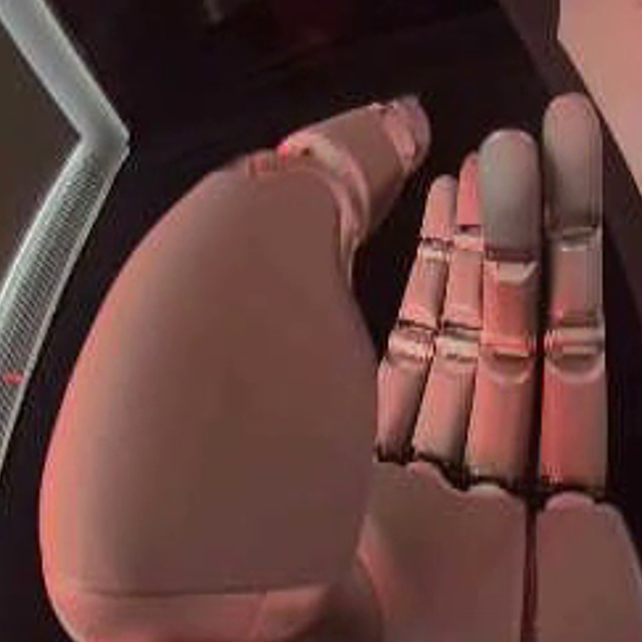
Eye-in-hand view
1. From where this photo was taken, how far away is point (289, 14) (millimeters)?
1054 mm
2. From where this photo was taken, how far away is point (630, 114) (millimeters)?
190 mm
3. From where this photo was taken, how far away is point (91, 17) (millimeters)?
1099 mm
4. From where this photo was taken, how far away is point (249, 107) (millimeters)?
1168 mm
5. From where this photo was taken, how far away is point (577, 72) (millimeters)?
274 mm
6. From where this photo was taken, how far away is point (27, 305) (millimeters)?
1179 mm
